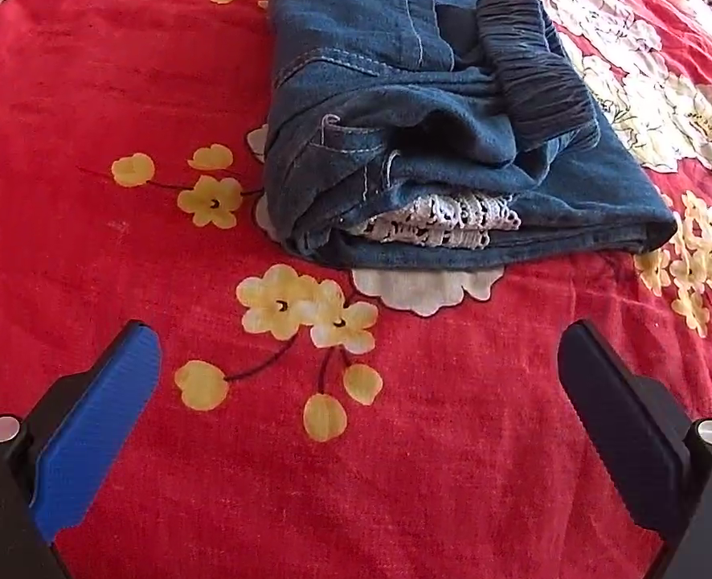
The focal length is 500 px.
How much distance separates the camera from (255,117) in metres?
0.205

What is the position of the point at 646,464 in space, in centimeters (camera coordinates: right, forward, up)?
(5.0, 7.4, -3.4)

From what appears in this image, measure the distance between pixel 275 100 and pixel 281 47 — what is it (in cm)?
3.0

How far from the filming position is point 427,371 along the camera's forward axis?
0.558 ft

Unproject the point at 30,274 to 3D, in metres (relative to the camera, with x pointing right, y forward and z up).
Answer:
(-0.112, 0.145, 0.000)

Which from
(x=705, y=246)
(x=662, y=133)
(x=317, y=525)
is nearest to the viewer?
(x=317, y=525)

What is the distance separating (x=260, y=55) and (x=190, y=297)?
0.473 feet

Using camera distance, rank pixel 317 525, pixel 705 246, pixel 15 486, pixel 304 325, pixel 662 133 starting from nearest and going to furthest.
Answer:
pixel 15 486 < pixel 317 525 < pixel 304 325 < pixel 705 246 < pixel 662 133

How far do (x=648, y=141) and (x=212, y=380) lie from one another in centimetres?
30.0

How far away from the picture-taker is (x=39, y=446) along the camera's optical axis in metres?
0.067

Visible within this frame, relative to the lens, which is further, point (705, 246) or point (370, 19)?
point (705, 246)

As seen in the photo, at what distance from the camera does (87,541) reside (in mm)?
114

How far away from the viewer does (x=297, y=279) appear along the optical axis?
0.173m

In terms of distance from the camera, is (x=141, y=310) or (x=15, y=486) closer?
(x=15, y=486)

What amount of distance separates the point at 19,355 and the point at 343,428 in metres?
0.106

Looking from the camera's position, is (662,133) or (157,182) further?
(662,133)

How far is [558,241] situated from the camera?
0.195 metres

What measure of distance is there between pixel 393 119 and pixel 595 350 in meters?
0.086

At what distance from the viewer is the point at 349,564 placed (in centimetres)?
13.2

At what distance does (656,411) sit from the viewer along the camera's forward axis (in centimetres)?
7.7

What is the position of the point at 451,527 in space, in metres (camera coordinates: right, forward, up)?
(0.030, 0.146, -0.078)

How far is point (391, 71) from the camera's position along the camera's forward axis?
6.50 inches
